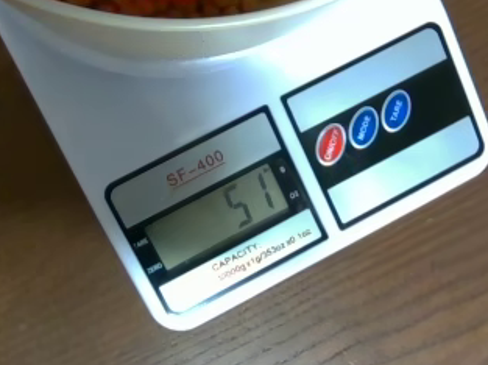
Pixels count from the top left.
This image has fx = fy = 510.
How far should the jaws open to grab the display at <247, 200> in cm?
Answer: Roughly 1.9cm
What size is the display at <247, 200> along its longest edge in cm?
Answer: Roughly 5.1cm
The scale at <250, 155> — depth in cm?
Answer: Roughly 18.8cm
